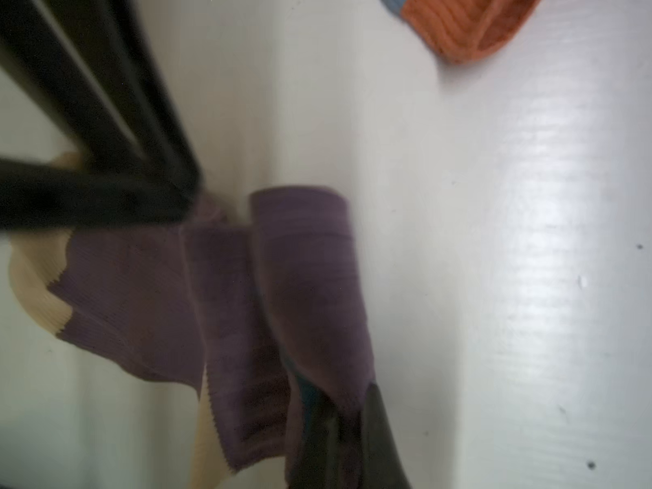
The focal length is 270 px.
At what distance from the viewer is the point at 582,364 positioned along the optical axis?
8.7 centimetres

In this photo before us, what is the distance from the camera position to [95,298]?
16.5 centimetres

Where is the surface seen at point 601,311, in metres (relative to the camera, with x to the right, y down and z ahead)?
(0.094, 0.021, 0.084)

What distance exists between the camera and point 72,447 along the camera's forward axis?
199mm

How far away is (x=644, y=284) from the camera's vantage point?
3.13 inches

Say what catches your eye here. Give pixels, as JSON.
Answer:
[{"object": "purple sock", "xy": [298, 271]}]

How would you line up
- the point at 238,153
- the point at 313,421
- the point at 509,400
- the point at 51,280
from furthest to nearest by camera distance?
the point at 51,280
the point at 238,153
the point at 509,400
the point at 313,421

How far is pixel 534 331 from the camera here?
0.092m

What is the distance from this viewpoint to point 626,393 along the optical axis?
3.28 inches

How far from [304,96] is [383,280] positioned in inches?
3.15

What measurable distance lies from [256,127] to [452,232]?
96 millimetres

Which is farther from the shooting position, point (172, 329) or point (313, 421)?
point (172, 329)

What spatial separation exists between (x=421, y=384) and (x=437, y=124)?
3.80 inches

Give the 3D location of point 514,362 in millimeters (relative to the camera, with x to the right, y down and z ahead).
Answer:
(70, 41, 95)

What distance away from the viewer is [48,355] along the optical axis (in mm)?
200

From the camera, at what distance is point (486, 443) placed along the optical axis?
0.101 metres

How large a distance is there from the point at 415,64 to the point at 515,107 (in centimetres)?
3.9

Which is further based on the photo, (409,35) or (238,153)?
(238,153)
